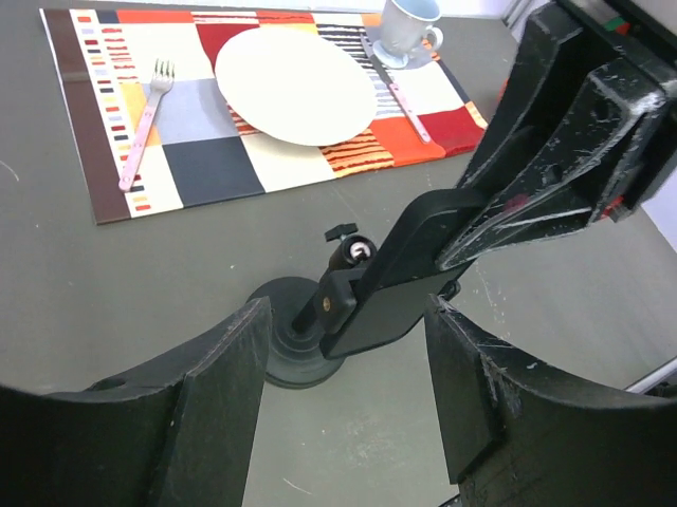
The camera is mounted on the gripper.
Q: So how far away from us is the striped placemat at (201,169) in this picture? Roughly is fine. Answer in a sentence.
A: The depth of the striped placemat at (201,169) is 466 millimeters.
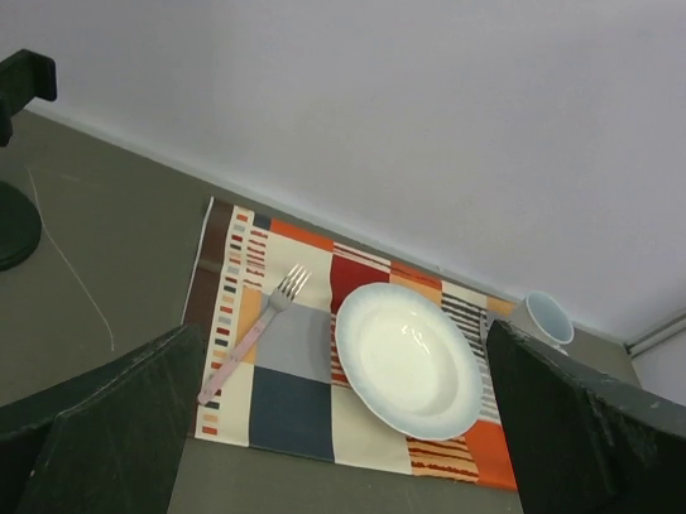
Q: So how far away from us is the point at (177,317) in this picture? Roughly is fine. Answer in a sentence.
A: The depth of the point at (177,317) is 508 millimeters.
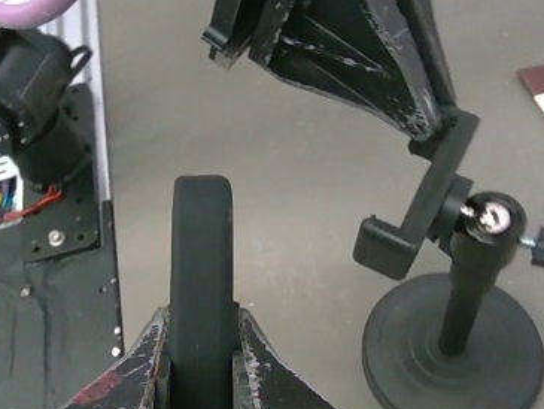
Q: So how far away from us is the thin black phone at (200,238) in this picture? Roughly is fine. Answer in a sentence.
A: The depth of the thin black phone at (200,238) is 110 millimeters.
